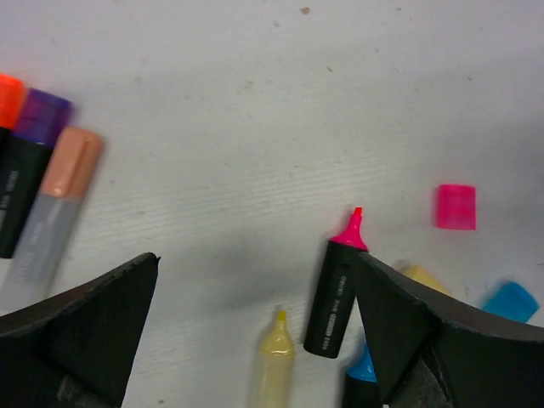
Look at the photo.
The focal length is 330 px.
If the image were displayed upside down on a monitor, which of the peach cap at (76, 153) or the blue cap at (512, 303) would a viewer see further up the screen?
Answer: the blue cap
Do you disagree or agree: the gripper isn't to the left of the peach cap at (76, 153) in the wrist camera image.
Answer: agree
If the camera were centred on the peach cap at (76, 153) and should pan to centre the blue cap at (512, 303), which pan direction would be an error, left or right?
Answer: left
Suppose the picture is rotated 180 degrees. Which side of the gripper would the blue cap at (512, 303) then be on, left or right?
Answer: left
